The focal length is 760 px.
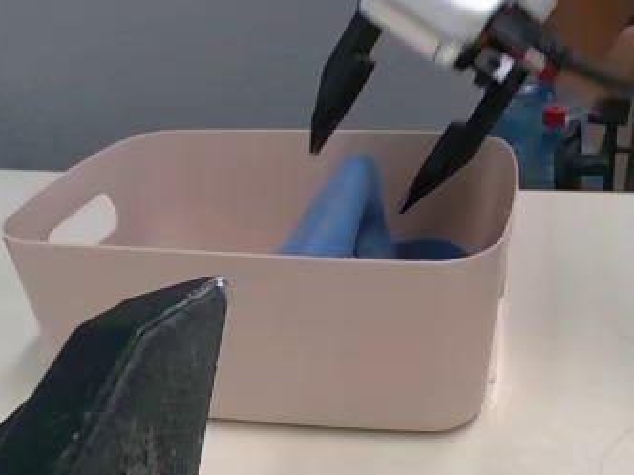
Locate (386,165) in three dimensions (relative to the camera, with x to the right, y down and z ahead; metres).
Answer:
(0.041, -0.042, 0.442)

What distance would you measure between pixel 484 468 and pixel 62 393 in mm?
280

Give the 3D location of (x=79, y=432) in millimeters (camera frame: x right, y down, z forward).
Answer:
(-19, 16, 66)

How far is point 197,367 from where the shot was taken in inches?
3.64

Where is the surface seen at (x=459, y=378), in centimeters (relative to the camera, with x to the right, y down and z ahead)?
(6.2, 6.2, 32.9)

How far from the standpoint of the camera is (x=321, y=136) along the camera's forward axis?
0.379 metres

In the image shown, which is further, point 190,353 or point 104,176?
point 104,176

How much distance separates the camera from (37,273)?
34.8 centimetres

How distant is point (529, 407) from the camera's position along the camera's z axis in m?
0.351

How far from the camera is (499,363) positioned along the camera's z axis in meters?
0.386

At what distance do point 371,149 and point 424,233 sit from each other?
5.9 centimetres

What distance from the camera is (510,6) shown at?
25.8cm

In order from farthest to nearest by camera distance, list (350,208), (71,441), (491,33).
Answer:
1. (350,208)
2. (491,33)
3. (71,441)

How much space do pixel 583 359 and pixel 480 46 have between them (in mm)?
194

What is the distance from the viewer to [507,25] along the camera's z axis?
0.255m

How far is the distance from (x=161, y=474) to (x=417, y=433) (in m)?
0.278

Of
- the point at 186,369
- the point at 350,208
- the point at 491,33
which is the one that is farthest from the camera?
the point at 350,208

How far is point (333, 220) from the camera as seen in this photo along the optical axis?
0.358 metres

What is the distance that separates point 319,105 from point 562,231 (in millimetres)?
232

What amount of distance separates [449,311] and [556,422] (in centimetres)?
8.5

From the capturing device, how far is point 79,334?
0.265 ft

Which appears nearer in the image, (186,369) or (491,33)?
(186,369)
